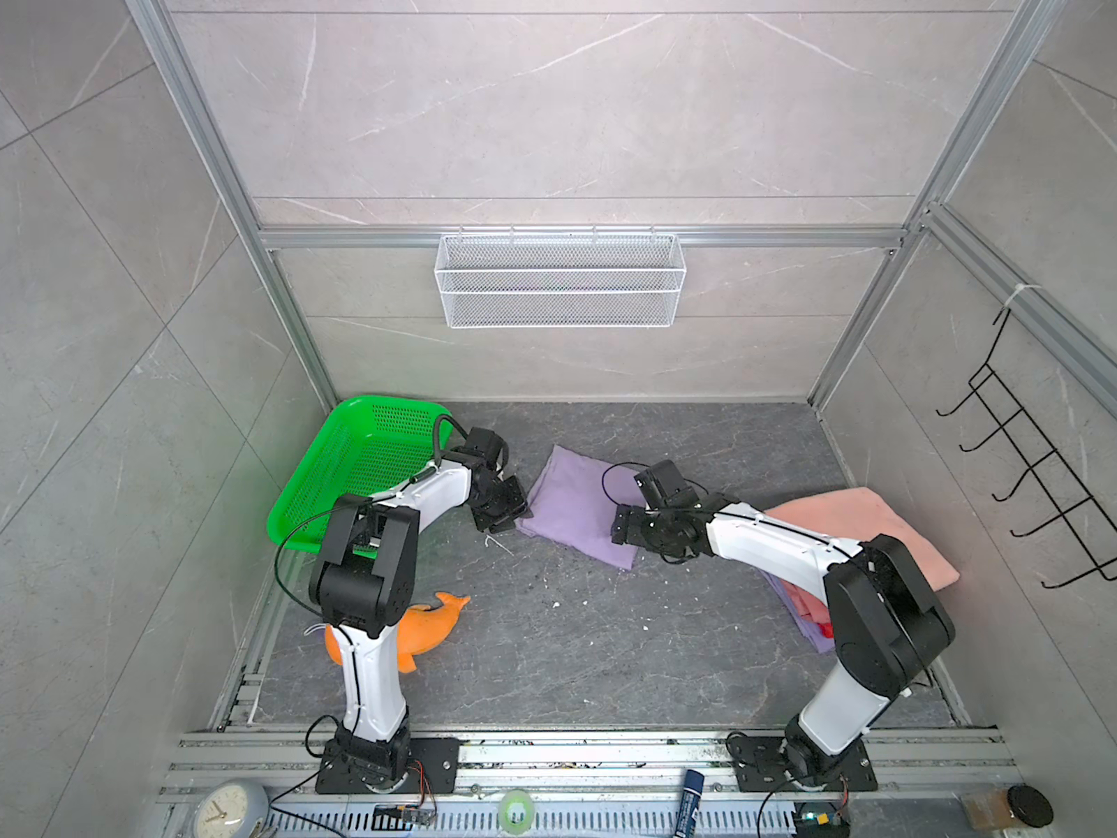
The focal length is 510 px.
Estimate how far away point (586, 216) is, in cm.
91.7
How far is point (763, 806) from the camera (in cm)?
66.6
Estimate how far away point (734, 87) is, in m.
0.764
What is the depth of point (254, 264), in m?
0.951
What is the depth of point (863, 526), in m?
0.924
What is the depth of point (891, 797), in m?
0.732
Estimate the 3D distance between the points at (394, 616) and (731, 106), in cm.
86.4
